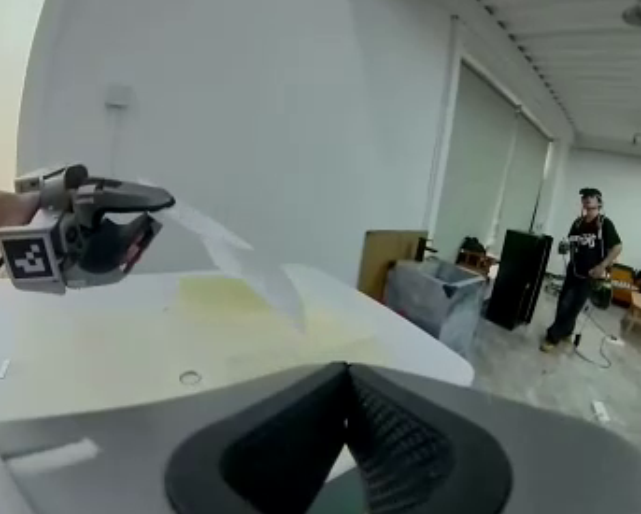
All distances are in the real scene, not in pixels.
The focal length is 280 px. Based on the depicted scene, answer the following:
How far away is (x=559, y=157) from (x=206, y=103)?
5043mm

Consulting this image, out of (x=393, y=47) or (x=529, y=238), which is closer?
(x=393, y=47)

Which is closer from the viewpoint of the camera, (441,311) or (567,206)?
(441,311)

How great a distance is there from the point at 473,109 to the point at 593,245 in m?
1.74

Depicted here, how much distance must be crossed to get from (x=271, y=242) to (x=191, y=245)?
1.263 ft

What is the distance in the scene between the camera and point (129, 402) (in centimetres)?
28.6

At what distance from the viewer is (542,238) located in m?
2.31

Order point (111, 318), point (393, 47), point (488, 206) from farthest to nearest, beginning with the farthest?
point (488, 206) → point (393, 47) → point (111, 318)

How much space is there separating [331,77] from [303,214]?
722 mm

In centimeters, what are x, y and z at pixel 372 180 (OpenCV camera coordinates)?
(31.0, -45.8, 162.3)

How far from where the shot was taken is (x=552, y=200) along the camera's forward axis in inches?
143.09

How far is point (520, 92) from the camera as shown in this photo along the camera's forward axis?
240.0 centimetres

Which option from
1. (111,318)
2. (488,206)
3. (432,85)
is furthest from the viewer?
(488,206)

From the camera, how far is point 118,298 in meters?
0.51

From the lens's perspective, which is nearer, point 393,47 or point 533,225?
point 393,47

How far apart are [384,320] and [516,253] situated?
2.66 metres

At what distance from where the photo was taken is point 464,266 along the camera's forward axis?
267.2 cm

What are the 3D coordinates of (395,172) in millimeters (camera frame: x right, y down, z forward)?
(473, -535, 1700)

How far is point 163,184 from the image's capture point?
3.477ft

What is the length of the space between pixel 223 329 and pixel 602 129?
5.60m

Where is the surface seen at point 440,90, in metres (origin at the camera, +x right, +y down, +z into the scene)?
(0.836, -1.181, 1.688)

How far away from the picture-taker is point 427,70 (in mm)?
1565

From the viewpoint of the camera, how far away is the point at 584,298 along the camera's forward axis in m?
2.08
